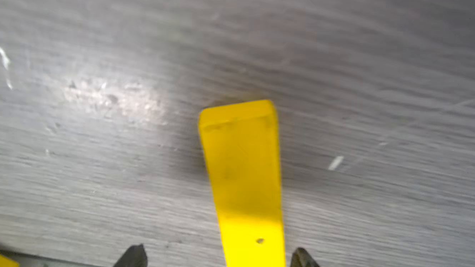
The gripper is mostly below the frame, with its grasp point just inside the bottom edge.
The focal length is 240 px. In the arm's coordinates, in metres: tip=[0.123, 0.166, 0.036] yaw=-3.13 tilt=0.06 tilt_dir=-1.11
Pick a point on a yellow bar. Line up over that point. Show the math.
Yellow bar: pixel (243, 188)
Spot straight below the gripper: (230, 230)
Error right in the picture ≈ 0.005 m
Error up in the picture ≈ 0.022 m
Picture right, in the arm's axes = (cos(yaw), sin(yaw)) = (cos(-3.13), sin(-3.13)) = (-1.000, -0.012)
Picture up, in the arm's axes = (-sin(yaw), cos(yaw)) = (0.012, -1.000)
Move = error right × picture right + error up × picture up = 0.005 × (-1.000, -0.012) + 0.022 × (0.012, -1.000) = (-0.005, -0.022) m
New position = tip + move = (0.123, 0.166) + (-0.005, -0.022) = (0.118, 0.144) m
Length of the move = √((-0.005)² + (-0.022)²) = 0.023 m
Lined up before moving (within 0.02 m)? 0.023 ≥ 0.02, so no
